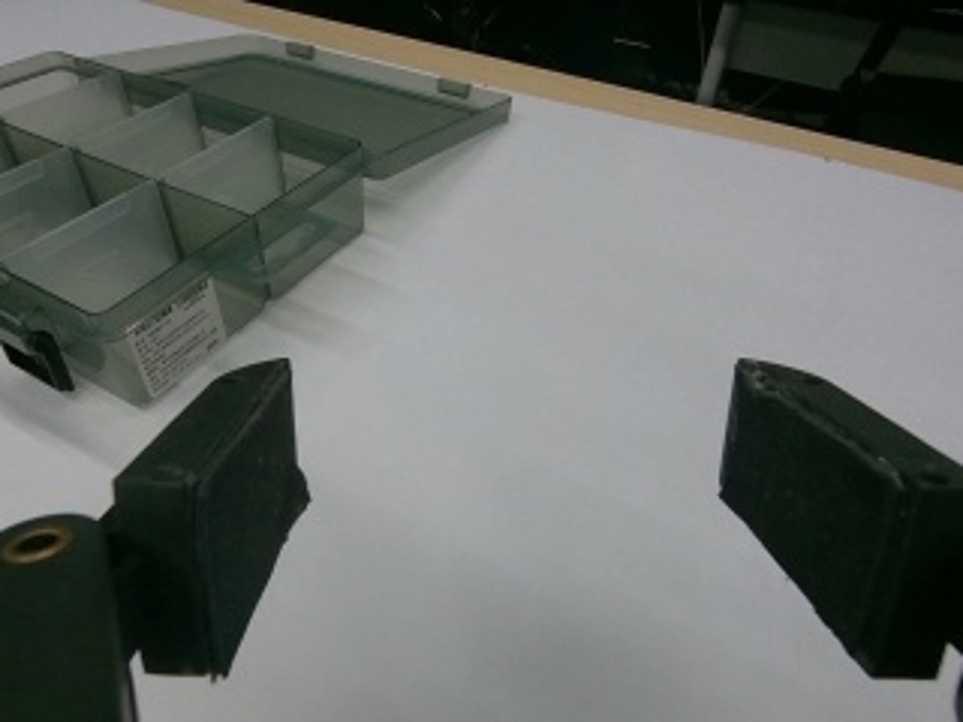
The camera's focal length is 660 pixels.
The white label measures 32 millimetres across.
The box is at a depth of 241 millimetres.
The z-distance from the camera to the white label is 209 millimetres.
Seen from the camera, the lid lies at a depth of 372 millimetres.
